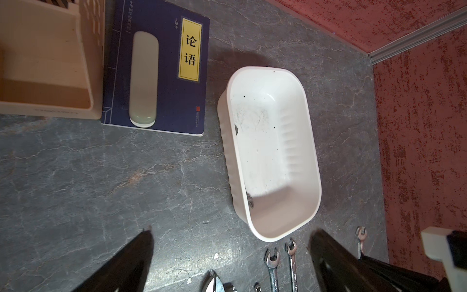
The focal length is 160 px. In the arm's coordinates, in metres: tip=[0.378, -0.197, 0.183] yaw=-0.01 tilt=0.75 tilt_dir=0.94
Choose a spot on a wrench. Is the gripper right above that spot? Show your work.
Wrench: pixel (271, 260)
Spot straight below the gripper: (177, 194)
Gap right in the image ≈ 0.178 m
Gap up in the image ≈ -0.127 m
Image right, in the arm's axes = (cos(yaw), sin(yaw)) = (cos(-0.01), sin(-0.01)) = (1.000, -0.010)
Image up, in the arm's axes = (-sin(yaw), cos(yaw)) = (0.010, 1.000)
Move = gap right × image right + gap up × image up = 0.178 × (1.000, -0.010) + (-0.127) × (0.010, 1.000) = (0.177, -0.129) m
Target = tip + move = (0.378, -0.197) + (0.177, -0.129) = (0.555, -0.326) m
Length of the move = √(0.177² + (-0.129)²) = 0.219 m
Lined up (within 0.02 m)? 0.219 ≥ 0.02, so no
